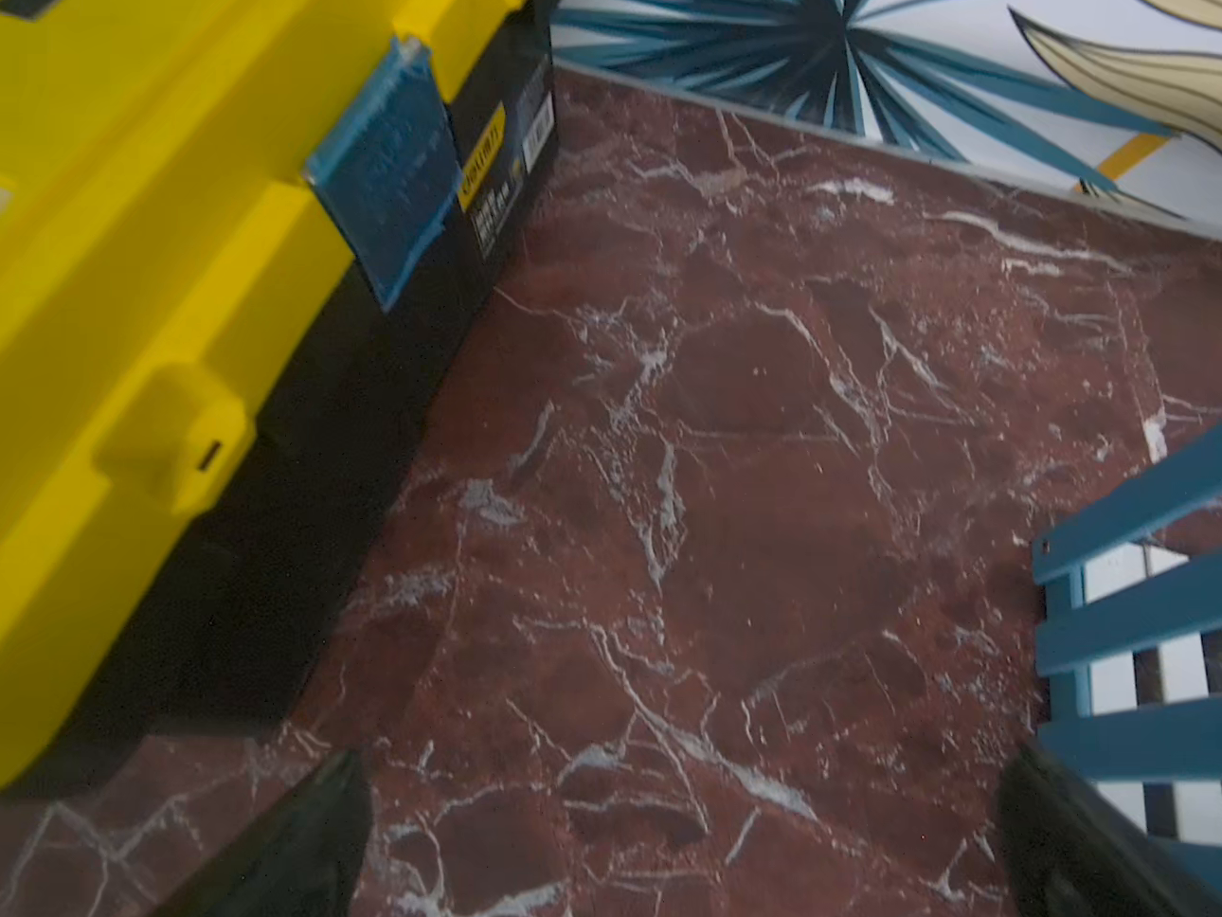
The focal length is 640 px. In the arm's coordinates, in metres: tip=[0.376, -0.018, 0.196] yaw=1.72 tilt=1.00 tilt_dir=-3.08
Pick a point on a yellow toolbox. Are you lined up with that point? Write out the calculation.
Yellow toolbox: pixel (108, 384)
Spot straight below the gripper: (625, 789)
Offset right in the image ≈ -0.125 m
Offset up in the image ≈ 0.071 m
Image right, in the arm's axes = (cos(yaw), sin(yaw)) = (cos(1.72), sin(1.72)) = (-0.149, 0.989)
Image up, in the arm's axes = (-sin(yaw), cos(yaw)) = (-0.989, -0.149)
Move = offset right × image right + offset up × image up = -0.125 × (-0.149, 0.989) + 0.071 × (-0.989, -0.149) = (-0.052, -0.134) m
New position = tip + move = (0.376, -0.018) + (-0.052, -0.134) = (0.324, -0.152) m
Distance to move = √((-0.052)² + (-0.134)²) = 0.144 m
Lined up (within 0.02 m)? 0.144 ≥ 0.02, so no
